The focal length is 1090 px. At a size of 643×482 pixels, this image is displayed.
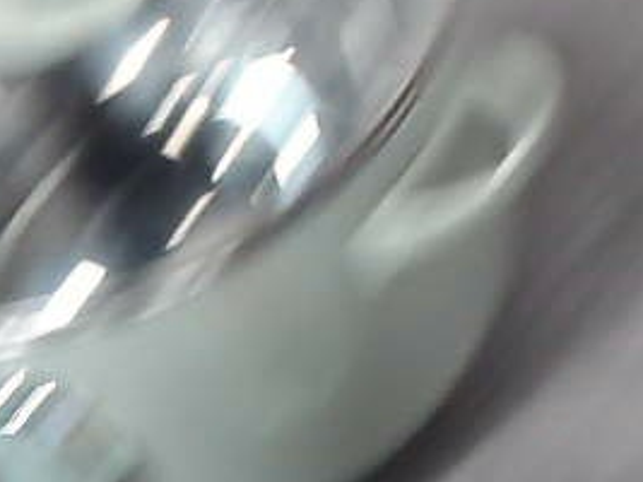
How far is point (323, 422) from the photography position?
348mm

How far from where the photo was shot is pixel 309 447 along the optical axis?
0.35 m

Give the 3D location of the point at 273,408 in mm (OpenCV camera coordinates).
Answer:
(-15, 52, 334)

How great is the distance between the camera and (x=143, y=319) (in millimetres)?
303

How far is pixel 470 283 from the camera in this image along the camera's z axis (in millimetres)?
374

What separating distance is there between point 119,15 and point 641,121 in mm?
257

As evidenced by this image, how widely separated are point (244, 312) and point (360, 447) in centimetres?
8.0

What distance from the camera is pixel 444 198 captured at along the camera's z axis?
1.117 ft

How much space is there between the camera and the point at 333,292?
0.32 m

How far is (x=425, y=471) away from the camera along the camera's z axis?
1.307 feet

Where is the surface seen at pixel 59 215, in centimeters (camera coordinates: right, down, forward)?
(-11.4, -1.0, 48.9)

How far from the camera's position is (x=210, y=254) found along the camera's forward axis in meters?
0.31

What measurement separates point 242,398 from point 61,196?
0.20 metres

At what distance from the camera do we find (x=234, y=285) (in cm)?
30.7

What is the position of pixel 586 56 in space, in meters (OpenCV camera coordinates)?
(0.132, -0.092, 0.545)

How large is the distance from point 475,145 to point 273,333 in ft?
0.30
